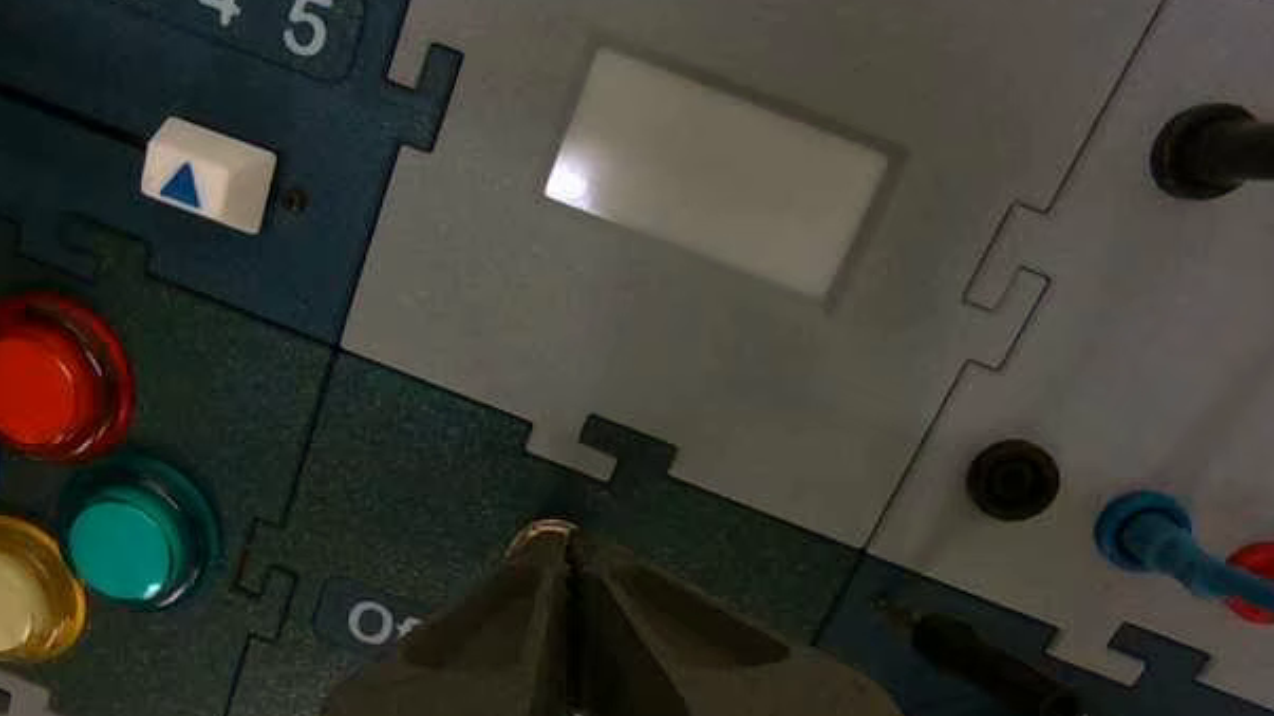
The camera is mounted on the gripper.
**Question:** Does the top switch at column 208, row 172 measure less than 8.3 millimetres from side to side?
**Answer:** no

